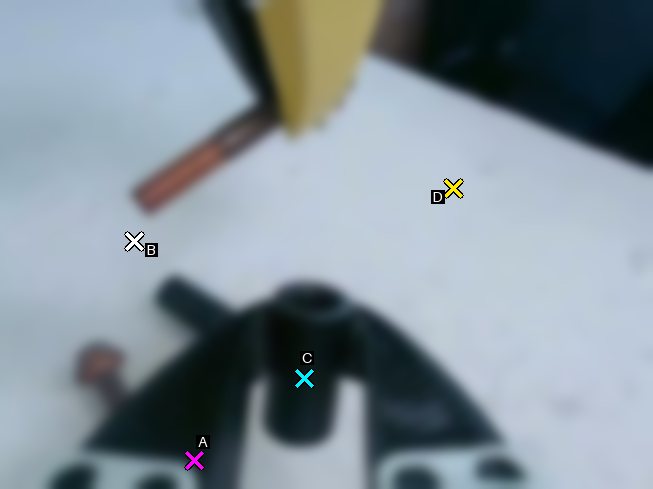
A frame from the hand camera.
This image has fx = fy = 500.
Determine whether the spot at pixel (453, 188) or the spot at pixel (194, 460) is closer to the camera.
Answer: the spot at pixel (194, 460)
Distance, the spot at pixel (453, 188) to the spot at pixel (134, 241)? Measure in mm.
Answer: ~204 millimetres
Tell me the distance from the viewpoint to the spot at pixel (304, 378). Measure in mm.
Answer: ~129 millimetres
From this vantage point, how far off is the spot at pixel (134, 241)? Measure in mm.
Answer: ~271 millimetres
